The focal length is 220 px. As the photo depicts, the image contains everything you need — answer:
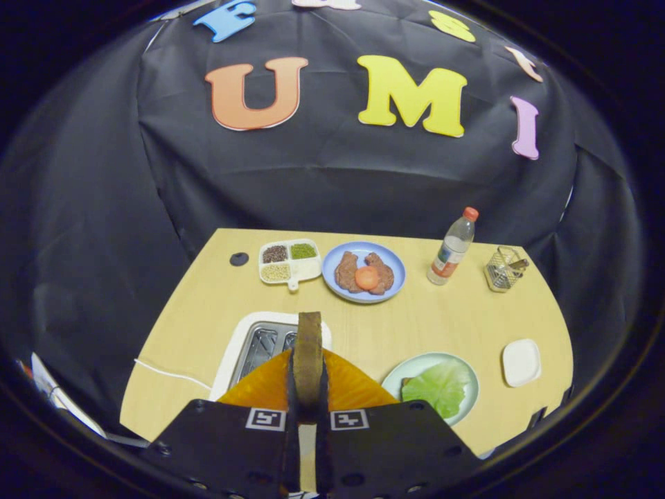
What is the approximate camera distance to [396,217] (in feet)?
2.56

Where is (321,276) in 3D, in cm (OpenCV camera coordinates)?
(-2.6, 7.6, 54.0)

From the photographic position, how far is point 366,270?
0.53 meters

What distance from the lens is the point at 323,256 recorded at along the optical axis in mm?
593

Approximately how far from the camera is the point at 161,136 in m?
0.47

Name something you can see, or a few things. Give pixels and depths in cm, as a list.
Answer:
- plate (411, 367): 33.5 cm
- toaster (260, 347): 24.0 cm

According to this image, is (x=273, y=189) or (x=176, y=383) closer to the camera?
(x=176, y=383)

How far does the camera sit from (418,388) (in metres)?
0.29

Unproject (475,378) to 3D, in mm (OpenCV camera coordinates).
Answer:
(281, 273, 280)

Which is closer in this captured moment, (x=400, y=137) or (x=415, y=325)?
(x=415, y=325)

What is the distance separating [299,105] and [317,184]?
1.009ft

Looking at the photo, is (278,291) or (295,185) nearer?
(278,291)

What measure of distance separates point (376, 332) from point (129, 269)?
0.84 meters

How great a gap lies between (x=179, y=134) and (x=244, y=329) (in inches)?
28.14

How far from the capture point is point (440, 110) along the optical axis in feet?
1.67

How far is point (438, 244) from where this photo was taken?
2.228 feet

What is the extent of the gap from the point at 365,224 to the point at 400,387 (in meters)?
0.62

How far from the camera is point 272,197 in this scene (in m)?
0.72
